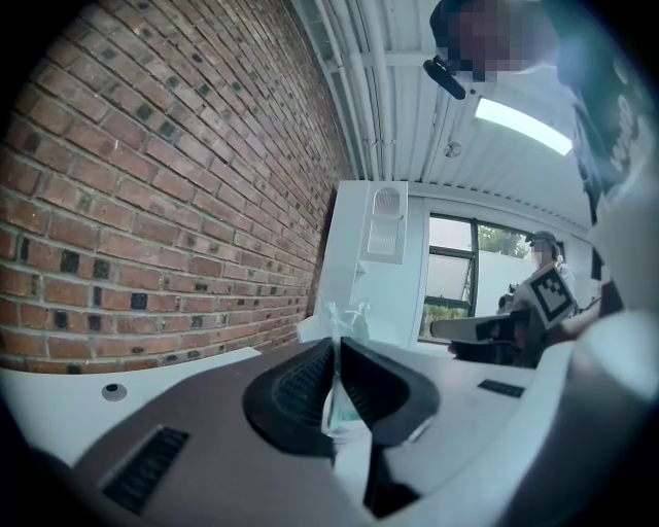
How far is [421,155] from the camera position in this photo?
5.745 feet

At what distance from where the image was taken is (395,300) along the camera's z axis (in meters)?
2.14

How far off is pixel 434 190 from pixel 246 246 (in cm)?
283.1

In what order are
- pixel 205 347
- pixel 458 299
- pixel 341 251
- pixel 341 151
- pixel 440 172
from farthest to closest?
pixel 458 299
pixel 440 172
pixel 341 151
pixel 341 251
pixel 205 347

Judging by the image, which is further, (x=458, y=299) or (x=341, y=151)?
(x=458, y=299)

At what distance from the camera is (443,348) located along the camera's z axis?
1.93 meters

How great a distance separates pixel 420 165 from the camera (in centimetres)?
191.9

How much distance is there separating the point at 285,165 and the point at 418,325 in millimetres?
2428

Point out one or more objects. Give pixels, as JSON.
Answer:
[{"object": "package", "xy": [343, 315]}]

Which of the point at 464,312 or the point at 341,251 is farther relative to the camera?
the point at 464,312

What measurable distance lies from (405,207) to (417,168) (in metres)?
1.63

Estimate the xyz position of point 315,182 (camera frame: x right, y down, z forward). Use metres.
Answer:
(-0.108, -0.548, 0.985)

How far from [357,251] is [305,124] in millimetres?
883

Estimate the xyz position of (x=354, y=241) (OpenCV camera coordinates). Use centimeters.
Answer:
(16.5, -15.7, 109.5)

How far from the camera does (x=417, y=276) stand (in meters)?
2.14

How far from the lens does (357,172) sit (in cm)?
195.4

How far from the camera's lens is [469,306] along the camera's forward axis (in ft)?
6.66

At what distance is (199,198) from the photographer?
34.5 cm
